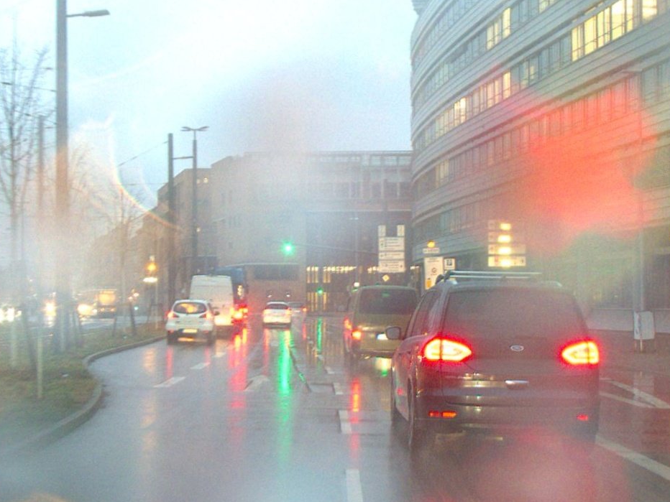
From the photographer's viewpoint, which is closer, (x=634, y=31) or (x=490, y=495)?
(x=490, y=495)

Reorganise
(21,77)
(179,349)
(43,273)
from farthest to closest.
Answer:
(179,349) → (21,77) → (43,273)

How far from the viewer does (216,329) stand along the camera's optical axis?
42.0 m

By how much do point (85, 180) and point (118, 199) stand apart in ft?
37.1

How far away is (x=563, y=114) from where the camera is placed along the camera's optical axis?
56277 mm

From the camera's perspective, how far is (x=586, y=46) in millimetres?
55890

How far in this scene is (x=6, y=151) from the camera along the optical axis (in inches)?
816

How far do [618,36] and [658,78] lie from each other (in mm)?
2614

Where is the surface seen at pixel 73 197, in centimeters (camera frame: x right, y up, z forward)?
(-744, 147, 3266)

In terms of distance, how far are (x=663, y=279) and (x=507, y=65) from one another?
12.0m

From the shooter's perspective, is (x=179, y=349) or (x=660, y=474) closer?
(x=660, y=474)

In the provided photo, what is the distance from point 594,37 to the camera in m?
55.6

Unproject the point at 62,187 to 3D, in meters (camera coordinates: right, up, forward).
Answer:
(-7.03, 1.59, 29.61)

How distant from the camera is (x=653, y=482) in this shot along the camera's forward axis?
10.6m

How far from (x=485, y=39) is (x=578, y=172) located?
752 cm

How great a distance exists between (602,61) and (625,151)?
4182 millimetres

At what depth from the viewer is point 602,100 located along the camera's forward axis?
55.8 metres

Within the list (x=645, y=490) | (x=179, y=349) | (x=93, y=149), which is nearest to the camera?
(x=645, y=490)

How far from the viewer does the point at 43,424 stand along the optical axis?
12.3m

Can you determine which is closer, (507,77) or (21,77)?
(21,77)

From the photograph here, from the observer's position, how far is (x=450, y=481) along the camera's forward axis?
10.7m

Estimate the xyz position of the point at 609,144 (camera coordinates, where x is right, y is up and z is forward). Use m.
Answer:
(12.89, 4.77, 56.03)

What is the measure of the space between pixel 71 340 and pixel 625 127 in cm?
3418
